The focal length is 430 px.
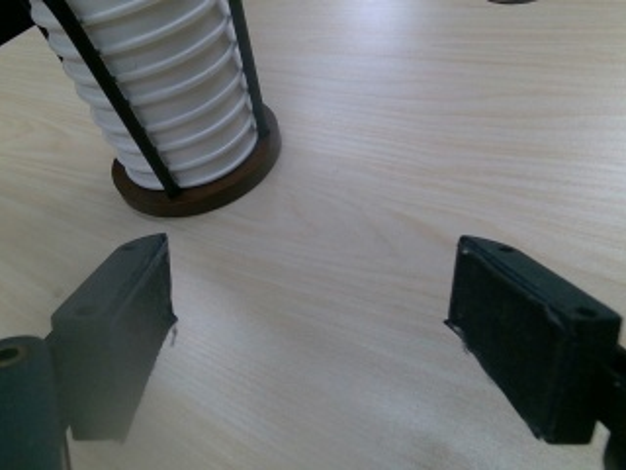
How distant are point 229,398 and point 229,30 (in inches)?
6.54

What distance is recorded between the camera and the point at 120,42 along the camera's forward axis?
0.549ft

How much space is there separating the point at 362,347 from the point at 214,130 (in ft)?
0.41

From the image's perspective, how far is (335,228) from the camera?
0.687 ft

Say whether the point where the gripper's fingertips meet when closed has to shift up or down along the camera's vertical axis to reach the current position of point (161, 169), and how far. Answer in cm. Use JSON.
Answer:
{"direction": "up", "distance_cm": 4.0}

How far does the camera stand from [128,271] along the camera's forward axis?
8.0 centimetres

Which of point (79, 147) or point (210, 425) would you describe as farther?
point (79, 147)

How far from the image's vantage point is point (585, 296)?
7.6 cm

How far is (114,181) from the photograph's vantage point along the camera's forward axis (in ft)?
0.81

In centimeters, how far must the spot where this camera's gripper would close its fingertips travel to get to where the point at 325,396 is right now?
6.9

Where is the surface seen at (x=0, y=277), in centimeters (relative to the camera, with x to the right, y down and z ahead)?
(-17.5, 2.4, 22.2)

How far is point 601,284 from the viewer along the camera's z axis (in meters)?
0.17

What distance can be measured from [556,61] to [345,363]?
0.23 metres

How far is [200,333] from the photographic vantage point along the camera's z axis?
0.18m

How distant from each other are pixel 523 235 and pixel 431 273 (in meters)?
0.04

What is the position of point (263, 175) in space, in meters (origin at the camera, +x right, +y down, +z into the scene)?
(-0.029, -0.034, 0.239)

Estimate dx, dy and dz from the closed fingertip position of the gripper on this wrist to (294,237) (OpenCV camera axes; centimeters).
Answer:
(-0.8, -0.5, 9.6)

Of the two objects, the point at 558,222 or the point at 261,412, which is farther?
the point at 558,222

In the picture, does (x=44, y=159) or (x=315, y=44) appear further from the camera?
(x=315, y=44)

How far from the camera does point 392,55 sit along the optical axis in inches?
12.09

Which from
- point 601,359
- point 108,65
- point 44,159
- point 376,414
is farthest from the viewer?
point 44,159

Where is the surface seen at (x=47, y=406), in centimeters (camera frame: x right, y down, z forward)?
(-3.4, 2.2, 5.1)

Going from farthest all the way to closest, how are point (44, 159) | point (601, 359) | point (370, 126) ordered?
point (44, 159) → point (370, 126) → point (601, 359)

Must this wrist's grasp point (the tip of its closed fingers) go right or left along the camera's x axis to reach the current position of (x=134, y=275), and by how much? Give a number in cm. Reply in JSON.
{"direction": "left", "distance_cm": 3.3}

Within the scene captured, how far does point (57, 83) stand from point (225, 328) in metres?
0.34

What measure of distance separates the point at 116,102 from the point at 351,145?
0.421 ft

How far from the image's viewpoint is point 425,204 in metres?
0.21
